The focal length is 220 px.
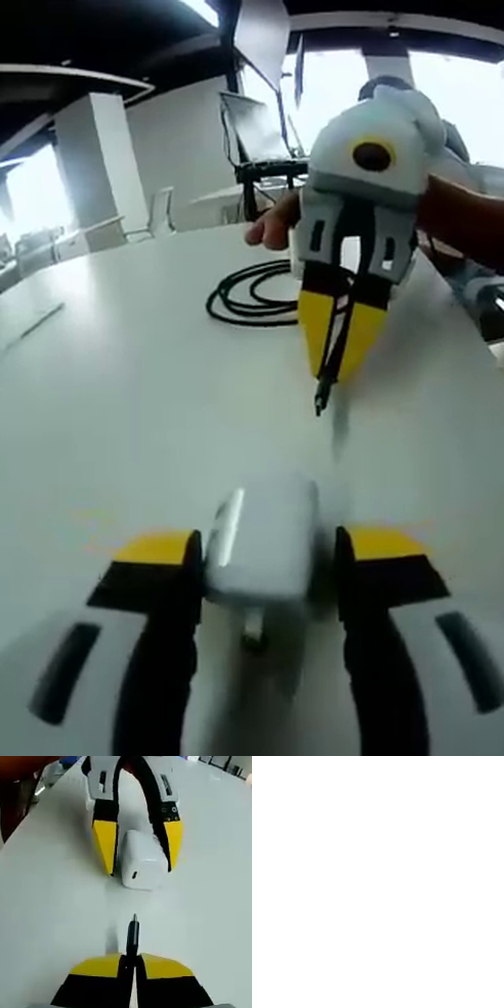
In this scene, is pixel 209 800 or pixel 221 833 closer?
pixel 221 833

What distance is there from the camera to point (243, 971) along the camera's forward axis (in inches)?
6.07

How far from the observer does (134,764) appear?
21.7cm

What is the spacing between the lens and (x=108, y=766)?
19.0cm

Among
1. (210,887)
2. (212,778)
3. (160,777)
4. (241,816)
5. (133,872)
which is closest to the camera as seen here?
(133,872)

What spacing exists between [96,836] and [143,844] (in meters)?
0.042

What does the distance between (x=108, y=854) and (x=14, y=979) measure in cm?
12.6

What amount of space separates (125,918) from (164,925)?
0.033m

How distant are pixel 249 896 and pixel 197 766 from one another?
113.6 cm

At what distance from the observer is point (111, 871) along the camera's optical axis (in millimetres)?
191

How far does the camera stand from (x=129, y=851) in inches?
7.27

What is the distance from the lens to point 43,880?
17.3 cm

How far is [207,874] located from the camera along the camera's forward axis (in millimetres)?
249

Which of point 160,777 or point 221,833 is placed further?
point 221,833

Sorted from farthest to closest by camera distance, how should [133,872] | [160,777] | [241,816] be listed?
1. [241,816]
2. [160,777]
3. [133,872]

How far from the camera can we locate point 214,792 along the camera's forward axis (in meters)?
0.655

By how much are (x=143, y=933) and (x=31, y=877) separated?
0.102 metres

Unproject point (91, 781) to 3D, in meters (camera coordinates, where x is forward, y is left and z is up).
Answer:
(0.187, 0.033, 0.094)

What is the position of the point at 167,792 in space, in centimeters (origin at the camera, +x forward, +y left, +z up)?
(20.8, -4.3, 9.2)

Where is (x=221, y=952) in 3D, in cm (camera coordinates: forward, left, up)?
(16.6, -8.1, -6.2)

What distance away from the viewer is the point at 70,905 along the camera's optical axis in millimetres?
163

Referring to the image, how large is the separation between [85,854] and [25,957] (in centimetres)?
12.1

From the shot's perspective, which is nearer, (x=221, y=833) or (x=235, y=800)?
(x=221, y=833)
